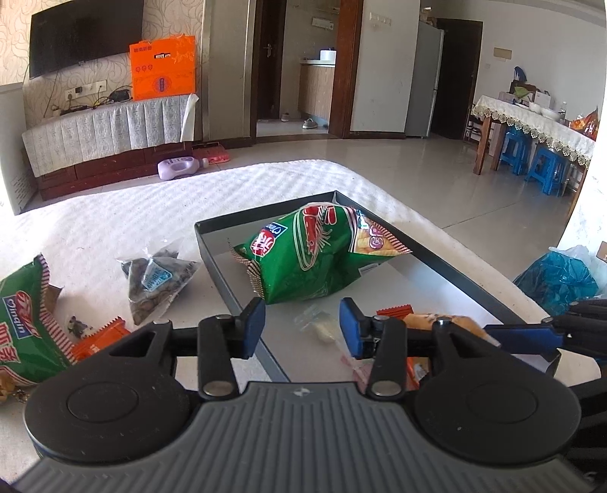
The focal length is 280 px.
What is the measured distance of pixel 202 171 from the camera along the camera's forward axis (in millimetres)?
1690

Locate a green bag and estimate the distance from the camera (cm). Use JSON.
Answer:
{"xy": [307, 254], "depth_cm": 19.9}

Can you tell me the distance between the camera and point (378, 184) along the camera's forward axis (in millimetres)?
1736

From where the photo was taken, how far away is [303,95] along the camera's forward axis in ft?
10.90

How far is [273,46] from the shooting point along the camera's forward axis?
115.04 inches

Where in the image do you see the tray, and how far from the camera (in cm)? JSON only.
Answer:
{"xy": [448, 273], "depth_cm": 22.7}

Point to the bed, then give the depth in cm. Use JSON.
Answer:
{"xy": [114, 212], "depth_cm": 34.3}

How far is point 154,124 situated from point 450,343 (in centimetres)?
183.1

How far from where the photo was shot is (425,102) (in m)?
2.95

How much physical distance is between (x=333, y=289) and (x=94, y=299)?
22.8 cm

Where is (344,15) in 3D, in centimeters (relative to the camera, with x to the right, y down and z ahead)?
(39.0, -213.1, 207.7)

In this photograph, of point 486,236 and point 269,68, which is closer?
point 486,236

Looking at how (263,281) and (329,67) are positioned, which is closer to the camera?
(263,281)

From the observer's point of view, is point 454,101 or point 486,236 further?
point 454,101

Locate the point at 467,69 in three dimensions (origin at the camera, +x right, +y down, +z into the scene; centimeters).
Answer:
(247.7, -253.8, 319.7)

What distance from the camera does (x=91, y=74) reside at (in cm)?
133.5

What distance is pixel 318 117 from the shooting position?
315.6cm

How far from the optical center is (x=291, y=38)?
2942mm

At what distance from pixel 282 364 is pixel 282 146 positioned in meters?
2.30

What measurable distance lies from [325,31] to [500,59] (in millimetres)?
2580
